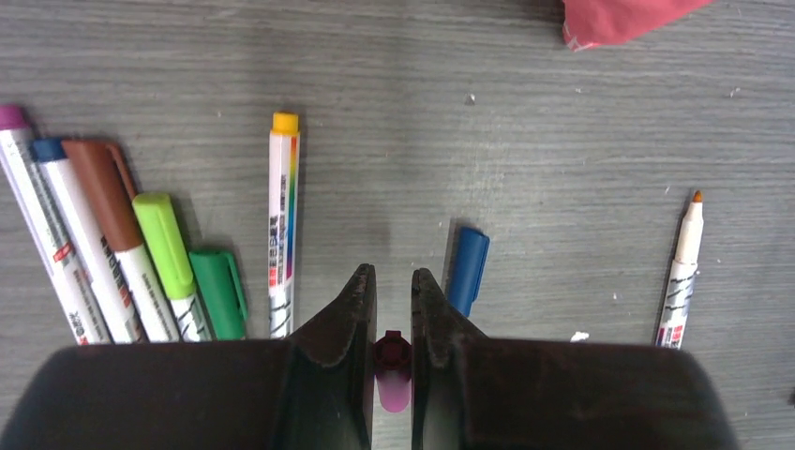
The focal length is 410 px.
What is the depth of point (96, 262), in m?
0.149
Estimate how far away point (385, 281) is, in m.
0.178
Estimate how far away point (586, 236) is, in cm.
18.5
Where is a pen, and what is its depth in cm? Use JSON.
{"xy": [153, 206], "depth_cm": 14.4}
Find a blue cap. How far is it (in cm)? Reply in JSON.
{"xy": [472, 241], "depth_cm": 16.9}
